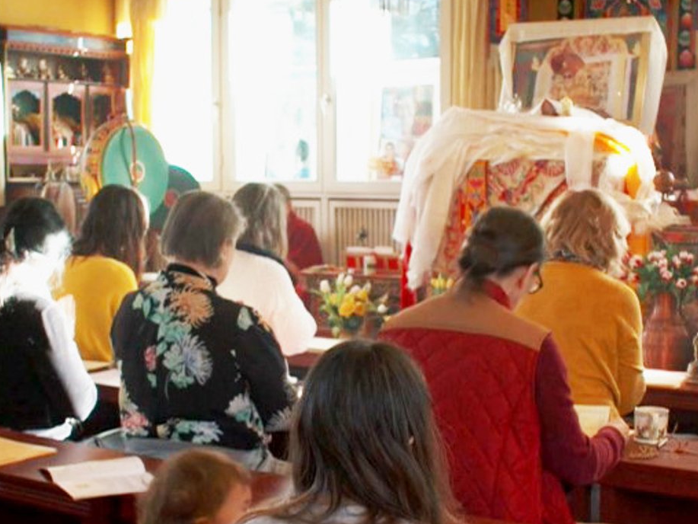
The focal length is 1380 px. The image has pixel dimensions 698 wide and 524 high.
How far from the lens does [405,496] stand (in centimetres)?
164

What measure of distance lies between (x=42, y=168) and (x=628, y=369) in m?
6.75

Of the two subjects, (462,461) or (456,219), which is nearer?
(462,461)

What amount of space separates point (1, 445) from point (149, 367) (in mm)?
466

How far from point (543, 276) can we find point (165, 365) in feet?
3.42

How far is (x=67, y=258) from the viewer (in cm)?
453

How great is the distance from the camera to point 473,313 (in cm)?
275

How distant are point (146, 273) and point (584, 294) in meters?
5.75

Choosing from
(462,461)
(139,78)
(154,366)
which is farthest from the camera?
(139,78)

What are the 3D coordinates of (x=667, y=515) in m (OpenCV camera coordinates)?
(0.91, 0.73, 4.00)

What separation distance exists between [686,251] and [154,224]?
4228 millimetres

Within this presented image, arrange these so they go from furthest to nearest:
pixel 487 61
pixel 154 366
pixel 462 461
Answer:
pixel 487 61 → pixel 154 366 → pixel 462 461

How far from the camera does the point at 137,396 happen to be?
3335 mm

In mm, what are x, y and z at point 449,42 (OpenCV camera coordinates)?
(637, -1398, 8849)

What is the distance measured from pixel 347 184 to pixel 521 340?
6.79m

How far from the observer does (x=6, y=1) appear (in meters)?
9.47

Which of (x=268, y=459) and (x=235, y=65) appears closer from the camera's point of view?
(x=268, y=459)

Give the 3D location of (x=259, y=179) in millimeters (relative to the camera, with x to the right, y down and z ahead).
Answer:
(-652, -603, 10052)

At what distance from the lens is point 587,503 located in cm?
421

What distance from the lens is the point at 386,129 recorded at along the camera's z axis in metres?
9.29

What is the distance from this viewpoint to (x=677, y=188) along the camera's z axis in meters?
7.55

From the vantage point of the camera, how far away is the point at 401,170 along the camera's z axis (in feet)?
29.9

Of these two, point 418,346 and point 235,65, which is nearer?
point 418,346
